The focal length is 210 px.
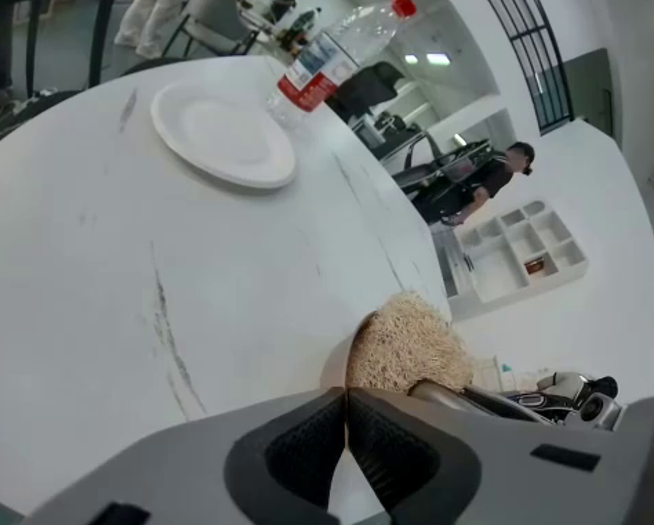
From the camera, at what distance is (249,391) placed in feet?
0.340

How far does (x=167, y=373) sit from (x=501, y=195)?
3.305 m

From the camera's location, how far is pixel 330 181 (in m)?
0.291

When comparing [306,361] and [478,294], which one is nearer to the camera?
[306,361]

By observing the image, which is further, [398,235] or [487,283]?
[487,283]

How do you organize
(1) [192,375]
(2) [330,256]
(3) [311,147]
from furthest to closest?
1. (3) [311,147]
2. (2) [330,256]
3. (1) [192,375]

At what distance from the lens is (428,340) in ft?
0.337

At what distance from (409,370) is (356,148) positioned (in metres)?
0.500

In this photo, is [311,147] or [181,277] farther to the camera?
[311,147]

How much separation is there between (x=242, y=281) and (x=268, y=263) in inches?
1.09

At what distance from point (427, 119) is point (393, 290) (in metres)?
5.606

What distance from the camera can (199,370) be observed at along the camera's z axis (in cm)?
9.2

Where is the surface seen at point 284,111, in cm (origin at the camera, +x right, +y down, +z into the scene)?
(-5.8, -20.1, 24.8)

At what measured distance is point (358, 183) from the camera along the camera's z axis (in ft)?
1.215

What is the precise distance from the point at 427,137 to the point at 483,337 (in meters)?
2.243

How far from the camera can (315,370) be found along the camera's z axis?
0.142 meters

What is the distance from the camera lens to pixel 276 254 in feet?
0.544

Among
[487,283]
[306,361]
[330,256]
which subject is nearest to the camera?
[306,361]

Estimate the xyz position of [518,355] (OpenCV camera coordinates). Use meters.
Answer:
(1.729, 0.810, 1.328)

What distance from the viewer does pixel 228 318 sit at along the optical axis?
0.117m

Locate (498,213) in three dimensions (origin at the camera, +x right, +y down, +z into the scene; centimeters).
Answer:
(211.4, -66.7, 210.6)

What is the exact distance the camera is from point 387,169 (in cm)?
231.7

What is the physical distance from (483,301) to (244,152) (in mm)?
2286
